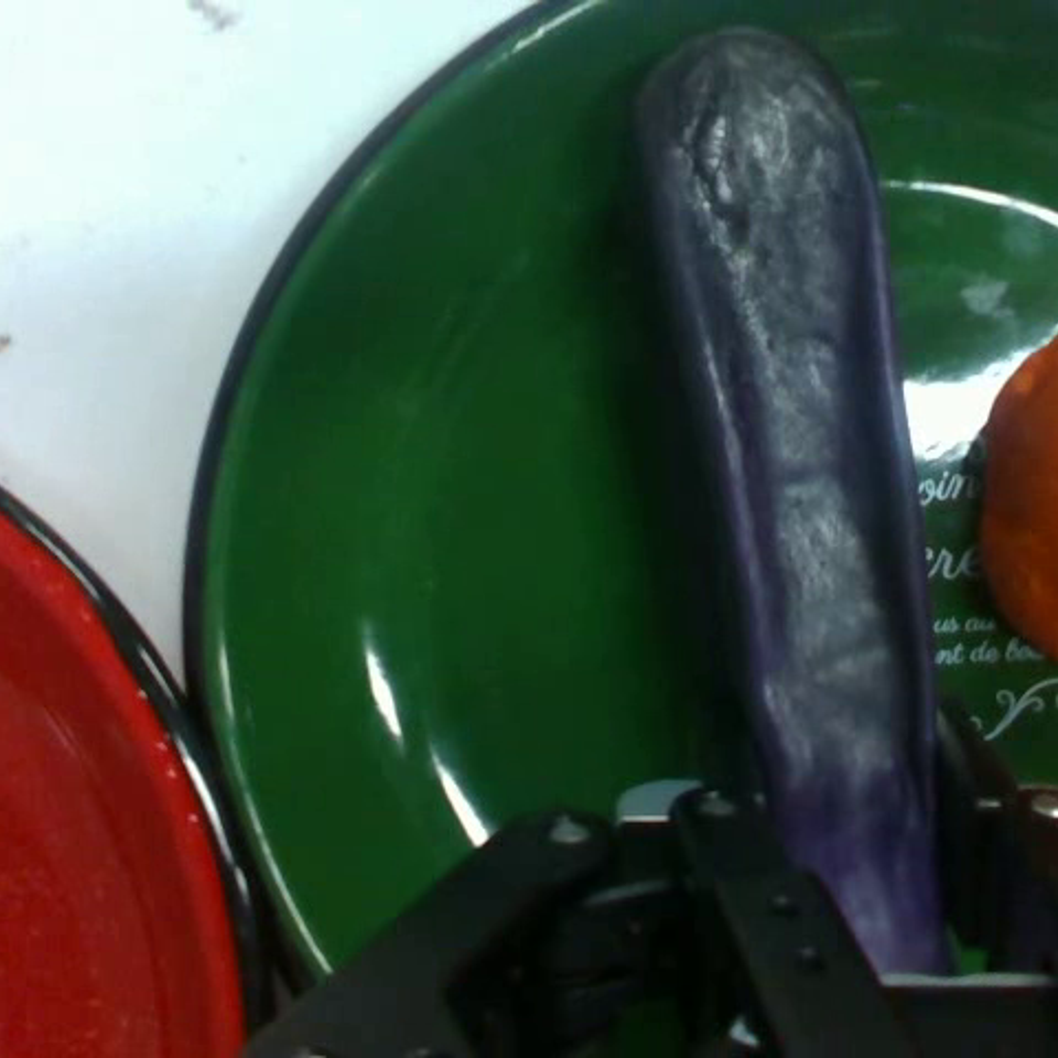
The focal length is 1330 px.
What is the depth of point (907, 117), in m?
0.239
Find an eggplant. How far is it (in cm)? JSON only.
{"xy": [794, 439], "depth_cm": 17.7}
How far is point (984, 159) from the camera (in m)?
0.239
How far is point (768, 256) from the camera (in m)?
0.182
